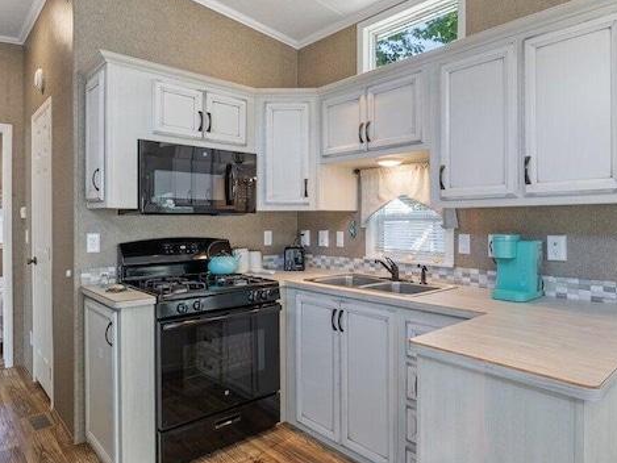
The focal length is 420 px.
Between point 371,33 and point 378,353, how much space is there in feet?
7.69

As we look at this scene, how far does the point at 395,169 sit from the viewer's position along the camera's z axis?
2.86 meters

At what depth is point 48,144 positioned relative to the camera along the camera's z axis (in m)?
3.06

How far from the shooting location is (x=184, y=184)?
8.46 ft

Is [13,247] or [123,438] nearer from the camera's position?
[123,438]

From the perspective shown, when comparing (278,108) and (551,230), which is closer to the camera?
(551,230)

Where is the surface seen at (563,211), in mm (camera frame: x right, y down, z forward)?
(1274, -102, 2051)

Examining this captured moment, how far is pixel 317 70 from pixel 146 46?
1.40m

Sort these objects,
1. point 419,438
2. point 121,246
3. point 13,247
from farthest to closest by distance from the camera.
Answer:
point 13,247
point 121,246
point 419,438

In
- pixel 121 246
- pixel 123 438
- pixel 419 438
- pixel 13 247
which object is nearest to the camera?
pixel 419 438

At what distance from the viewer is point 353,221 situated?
10.4 ft

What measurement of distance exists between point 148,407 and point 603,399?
1.99m

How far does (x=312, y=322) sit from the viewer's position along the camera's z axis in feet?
8.36

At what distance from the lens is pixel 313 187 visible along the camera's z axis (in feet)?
9.65

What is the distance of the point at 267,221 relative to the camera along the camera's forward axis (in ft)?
11.3

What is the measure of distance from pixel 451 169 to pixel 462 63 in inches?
20.8

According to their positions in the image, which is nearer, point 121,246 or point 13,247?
point 121,246

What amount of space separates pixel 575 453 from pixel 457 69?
1746mm

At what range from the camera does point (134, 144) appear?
2.40 m

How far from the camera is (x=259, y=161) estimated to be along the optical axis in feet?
9.81

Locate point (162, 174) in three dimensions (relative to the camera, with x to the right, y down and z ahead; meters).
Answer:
(-0.86, -0.34, 2.48)

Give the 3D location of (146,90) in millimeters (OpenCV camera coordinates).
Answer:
(-944, -827, 2438)

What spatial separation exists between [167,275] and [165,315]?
63 centimetres
